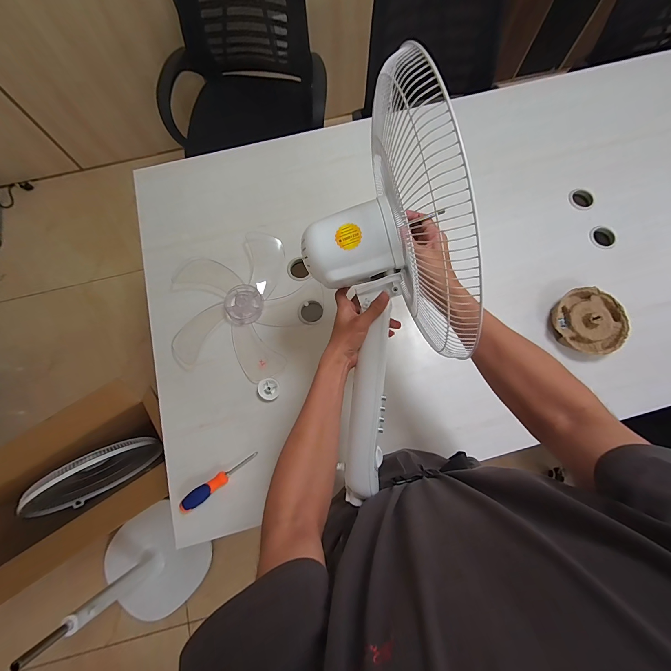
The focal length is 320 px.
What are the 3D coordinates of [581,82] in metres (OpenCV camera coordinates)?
(0.961, -0.985, 1.241)

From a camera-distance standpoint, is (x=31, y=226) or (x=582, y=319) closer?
(x=582, y=319)

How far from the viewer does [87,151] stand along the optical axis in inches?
63.85

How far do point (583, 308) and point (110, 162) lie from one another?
218.4 centimetres

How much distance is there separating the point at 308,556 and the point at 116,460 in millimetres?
1313

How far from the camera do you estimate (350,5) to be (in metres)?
1.267

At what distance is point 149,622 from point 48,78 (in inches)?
88.48

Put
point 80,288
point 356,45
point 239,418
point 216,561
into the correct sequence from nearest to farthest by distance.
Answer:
point 239,418 → point 216,561 → point 356,45 → point 80,288

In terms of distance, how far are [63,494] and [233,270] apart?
1.054 m

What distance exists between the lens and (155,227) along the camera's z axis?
2.813 ft

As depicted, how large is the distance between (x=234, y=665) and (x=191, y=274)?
763 millimetres

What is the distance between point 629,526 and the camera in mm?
246

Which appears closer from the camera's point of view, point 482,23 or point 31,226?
point 482,23

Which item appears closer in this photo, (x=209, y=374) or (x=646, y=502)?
(x=646, y=502)

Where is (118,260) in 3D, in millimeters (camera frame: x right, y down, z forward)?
(-1197, -414, 1750)

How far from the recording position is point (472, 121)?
4.338ft

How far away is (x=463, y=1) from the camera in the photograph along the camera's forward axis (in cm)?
88.3

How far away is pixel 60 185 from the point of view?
68.19 inches

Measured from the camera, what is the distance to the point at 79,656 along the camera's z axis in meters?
1.174

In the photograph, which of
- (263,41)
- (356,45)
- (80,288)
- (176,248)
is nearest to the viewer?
(176,248)

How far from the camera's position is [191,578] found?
1227 millimetres

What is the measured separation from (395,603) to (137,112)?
1.992m

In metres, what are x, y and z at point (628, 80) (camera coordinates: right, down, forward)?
(1.070, -0.930, 1.160)
